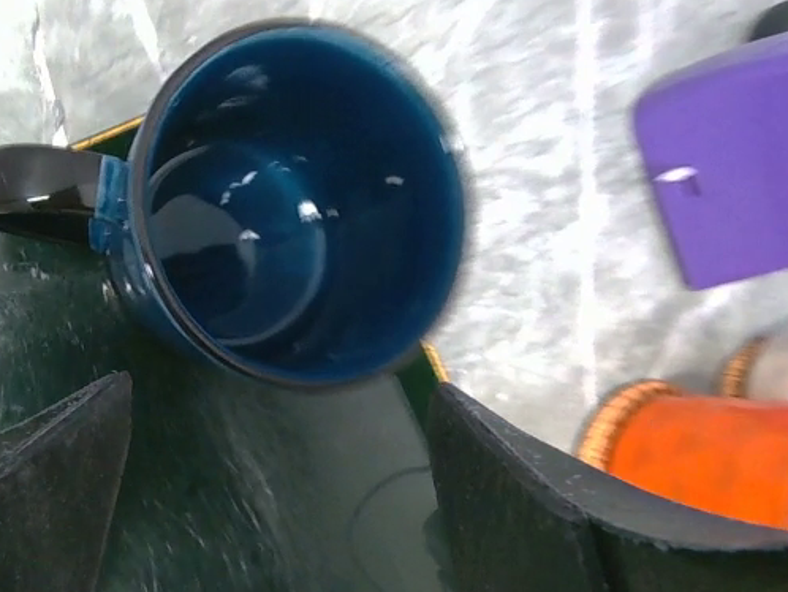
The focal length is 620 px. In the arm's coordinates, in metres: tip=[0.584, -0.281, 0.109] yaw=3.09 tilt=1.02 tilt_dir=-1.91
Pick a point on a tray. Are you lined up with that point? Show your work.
Tray: pixel (271, 564)
Spot straight below the gripper: (278, 392)
Offset right in the picture ≈ 0.033 m
Offset up in the picture ≈ -0.069 m
Picture right, in the arm's axes = (cos(yaw), sin(yaw)) = (cos(3.09), sin(3.09)) = (-0.999, 0.052)
Picture up, in the arm's axes = (-sin(yaw), cos(yaw)) = (-0.052, -0.999)
Move = offset right × picture right + offset up × picture up = 0.033 × (-0.999, 0.052) + (-0.069) × (-0.052, -0.999) = (-0.029, 0.071) m
New position = tip + move = (0.584, -0.281) + (-0.029, 0.071) = (0.555, -0.210) m
Distance to move = √((-0.029)² + 0.071²) = 0.077 m
Lined up (within 0.02 m)? 0.077 ≥ 0.02, so no
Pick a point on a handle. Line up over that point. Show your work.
Handle: pixel (29, 189)
Spot straight below the gripper: (278, 392)
Offset right in the picture ≈ -0.056 m
Offset up in the picture ≈ 0.043 m
Picture right, in the arm's axes = (cos(yaw), sin(yaw)) = (cos(3.09), sin(3.09)) = (-0.999, 0.052)
Picture up, in the arm's axes = (-sin(yaw), cos(yaw)) = (-0.052, -0.999)
Move = offset right × picture right + offset up × picture up = -0.056 × (-0.999, 0.052) + 0.043 × (-0.052, -0.999) = (0.054, -0.046) m
New position = tip + move = (0.584, -0.281) + (0.054, -0.046) = (0.638, -0.327) m
Distance to move = √(0.054² + (-0.046)²) = 0.071 m
Already lined up (within 0.02 m)? 0.071 ≥ 0.02, so no
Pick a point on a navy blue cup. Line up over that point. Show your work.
Navy blue cup: pixel (276, 227)
Spot straight below the gripper: (278, 392)
Offset right in the picture ≈ 0.028 m
Offset up in the picture ≈ 0.058 m
Picture right, in the arm's axes = (cos(yaw), sin(yaw)) = (cos(3.09), sin(3.09)) = (-0.999, 0.052)
Picture up, in the arm's axes = (-sin(yaw), cos(yaw)) = (-0.052, -0.999)
Move = offset right × picture right + offset up × picture up = 0.028 × (-0.999, 0.052) + 0.058 × (-0.052, -0.999) = (-0.031, -0.056) m
New position = tip + move = (0.584, -0.281) + (-0.031, -0.056) = (0.553, -0.337) m
Distance to move = √((-0.031)² + (-0.056)²) = 0.064 m
Already lined up (within 0.02 m)? 0.064 ≥ 0.02, so no
